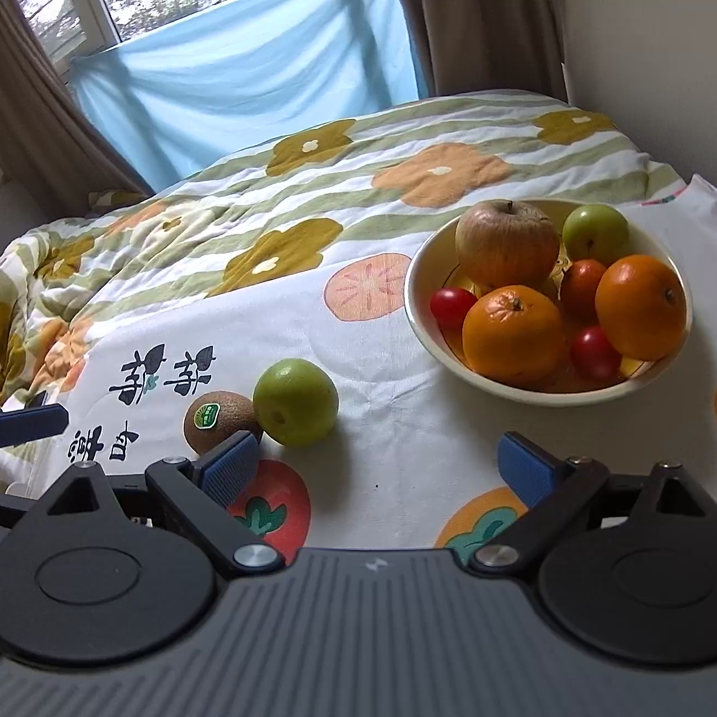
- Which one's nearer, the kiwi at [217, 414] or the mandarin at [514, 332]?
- The mandarin
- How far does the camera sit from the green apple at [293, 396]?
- 0.230 meters
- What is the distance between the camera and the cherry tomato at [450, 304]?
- 0.269 meters
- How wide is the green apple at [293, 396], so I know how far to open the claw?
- 0.053 meters
